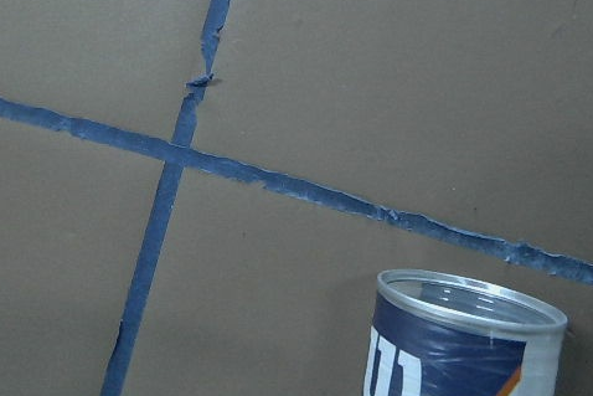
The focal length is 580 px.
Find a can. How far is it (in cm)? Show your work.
Pixel: (465, 350)
Opposite edges: (370, 346), (556, 372)
Size in pixels = sqrt((556 - 370)**2 + (372 - 346)**2) = 188 px
True size ~ 6.9 cm
Depth = focal length * true size / size in pixels = 580 * 6.9 / 188 = 21.3 cm
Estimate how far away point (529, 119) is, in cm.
27.6
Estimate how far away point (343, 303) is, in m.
0.279
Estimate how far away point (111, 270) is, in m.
0.291
